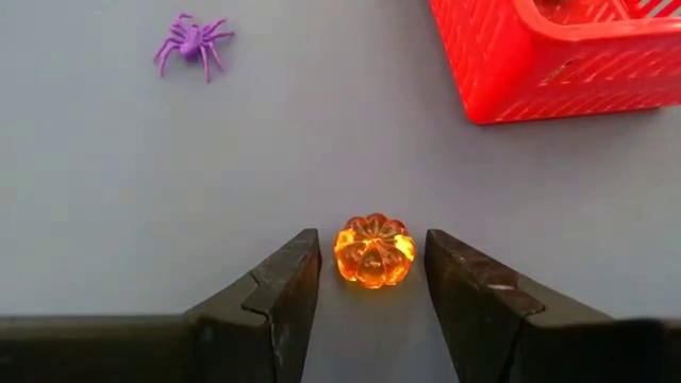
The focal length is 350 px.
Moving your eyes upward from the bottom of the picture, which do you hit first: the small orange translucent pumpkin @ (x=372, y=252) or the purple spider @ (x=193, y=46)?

The small orange translucent pumpkin

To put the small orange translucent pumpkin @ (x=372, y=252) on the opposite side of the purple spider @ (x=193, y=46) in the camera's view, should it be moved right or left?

Left

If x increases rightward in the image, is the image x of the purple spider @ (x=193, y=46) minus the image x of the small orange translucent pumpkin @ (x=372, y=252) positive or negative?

Negative

